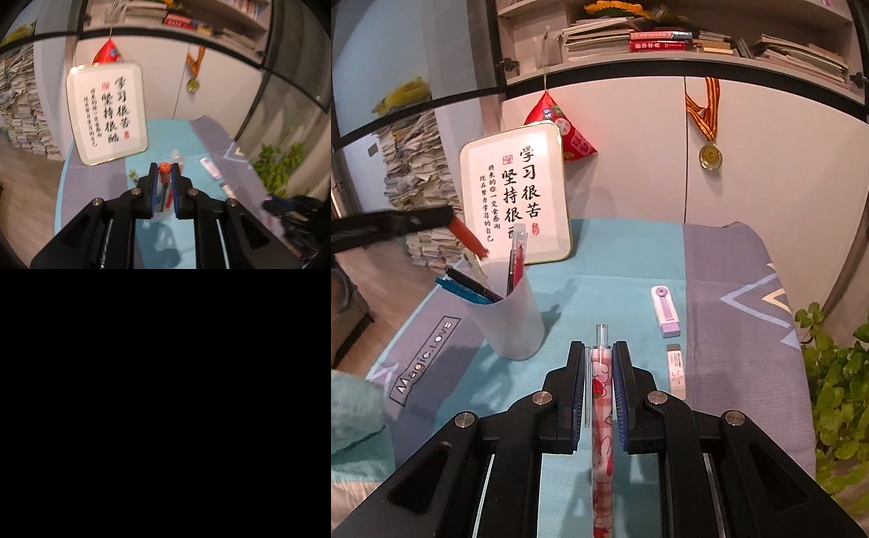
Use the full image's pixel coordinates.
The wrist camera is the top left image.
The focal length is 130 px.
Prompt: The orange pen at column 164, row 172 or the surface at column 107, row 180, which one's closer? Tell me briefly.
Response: The orange pen at column 164, row 172 is closer.

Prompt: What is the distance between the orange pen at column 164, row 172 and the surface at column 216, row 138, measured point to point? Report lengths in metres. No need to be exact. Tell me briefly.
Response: Looks like 0.39 m.

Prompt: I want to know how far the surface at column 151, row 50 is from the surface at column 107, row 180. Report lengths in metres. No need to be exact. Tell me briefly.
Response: It's about 0.51 m.

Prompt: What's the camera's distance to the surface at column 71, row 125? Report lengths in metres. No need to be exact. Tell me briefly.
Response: I'd say 0.23 m.

